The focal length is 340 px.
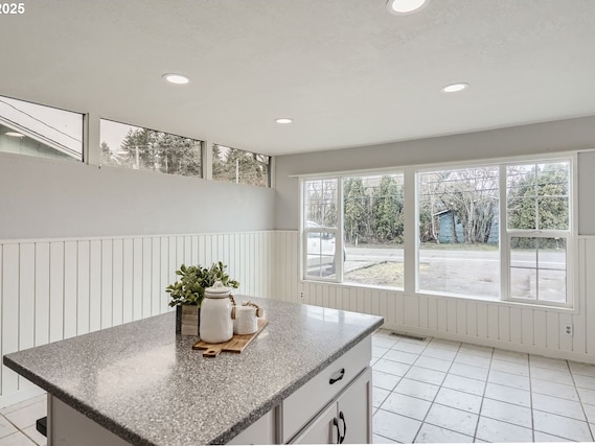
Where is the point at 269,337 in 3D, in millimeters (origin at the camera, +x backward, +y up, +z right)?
(-1485, -505, -122)

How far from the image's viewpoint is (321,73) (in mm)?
2233

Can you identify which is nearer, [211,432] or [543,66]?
[211,432]

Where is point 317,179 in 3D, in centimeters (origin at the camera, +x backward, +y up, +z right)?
(-484, 63, 29)

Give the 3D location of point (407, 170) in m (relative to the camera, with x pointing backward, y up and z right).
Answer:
(-4.06, 0.64, 1.35)

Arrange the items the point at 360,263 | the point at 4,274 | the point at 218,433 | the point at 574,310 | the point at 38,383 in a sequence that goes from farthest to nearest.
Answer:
the point at 360,263 > the point at 574,310 > the point at 4,274 > the point at 38,383 > the point at 218,433

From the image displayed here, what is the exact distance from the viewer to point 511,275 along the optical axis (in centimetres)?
351

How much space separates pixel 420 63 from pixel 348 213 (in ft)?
8.89

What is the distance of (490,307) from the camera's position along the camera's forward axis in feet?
11.6

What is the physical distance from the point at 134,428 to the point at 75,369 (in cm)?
49

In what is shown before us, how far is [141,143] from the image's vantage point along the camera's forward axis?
359 centimetres

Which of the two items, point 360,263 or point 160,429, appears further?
point 360,263

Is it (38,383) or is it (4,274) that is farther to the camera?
(4,274)

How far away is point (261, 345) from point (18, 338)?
2381 millimetres

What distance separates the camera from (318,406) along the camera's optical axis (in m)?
1.27

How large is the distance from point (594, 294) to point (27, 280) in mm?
4915

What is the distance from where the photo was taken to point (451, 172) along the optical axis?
3.86 metres

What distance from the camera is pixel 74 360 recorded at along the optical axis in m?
1.27

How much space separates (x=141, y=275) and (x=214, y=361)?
100 inches

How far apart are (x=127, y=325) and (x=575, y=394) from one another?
325 cm

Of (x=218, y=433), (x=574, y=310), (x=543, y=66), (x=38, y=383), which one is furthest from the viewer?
(x=574, y=310)

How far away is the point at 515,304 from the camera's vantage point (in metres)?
3.42

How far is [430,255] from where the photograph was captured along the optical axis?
399 centimetres
